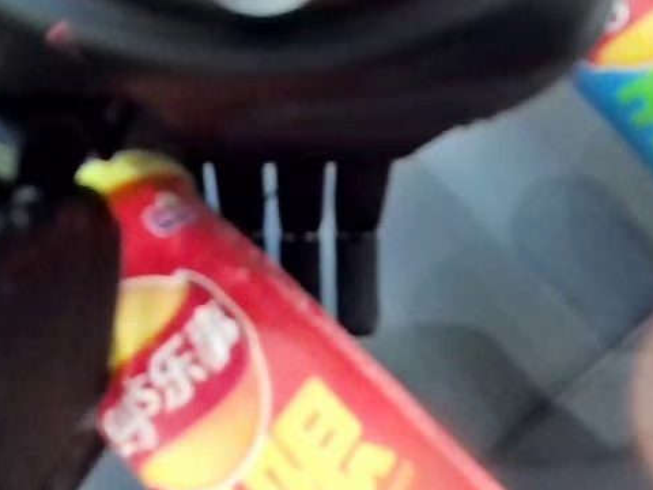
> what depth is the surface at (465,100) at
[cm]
~6.1 cm
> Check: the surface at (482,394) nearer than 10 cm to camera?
No
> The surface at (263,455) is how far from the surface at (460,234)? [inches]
~8.3 in
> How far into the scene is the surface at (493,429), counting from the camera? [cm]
~24.5 cm
